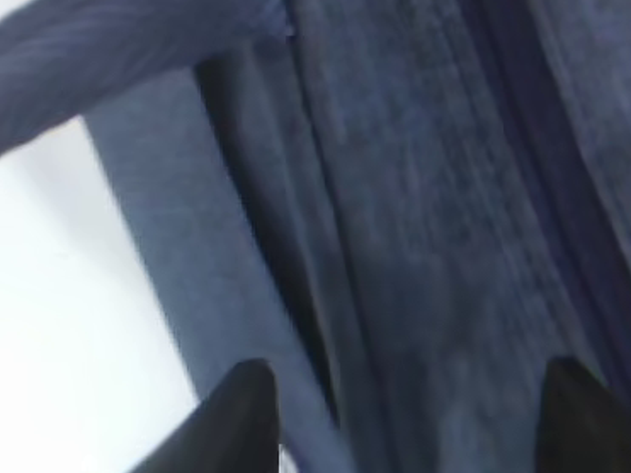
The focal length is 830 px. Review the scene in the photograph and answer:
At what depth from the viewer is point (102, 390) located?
283 mm

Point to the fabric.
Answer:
(565, 74)

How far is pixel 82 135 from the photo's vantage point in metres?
0.273

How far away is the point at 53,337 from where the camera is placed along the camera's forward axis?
278 millimetres

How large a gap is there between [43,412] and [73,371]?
1.5 centimetres

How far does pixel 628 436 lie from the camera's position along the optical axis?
3.64 inches

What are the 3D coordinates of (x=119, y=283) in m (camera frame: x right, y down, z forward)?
(-0.063, 0.015, 0.281)

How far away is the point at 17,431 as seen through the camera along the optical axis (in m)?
0.278

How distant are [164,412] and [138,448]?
0.54 inches

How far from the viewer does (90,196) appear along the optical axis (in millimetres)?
276

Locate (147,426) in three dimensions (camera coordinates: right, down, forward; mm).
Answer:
(-55, 62, 288)

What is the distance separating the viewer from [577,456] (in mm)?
97

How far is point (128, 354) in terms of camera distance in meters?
0.284
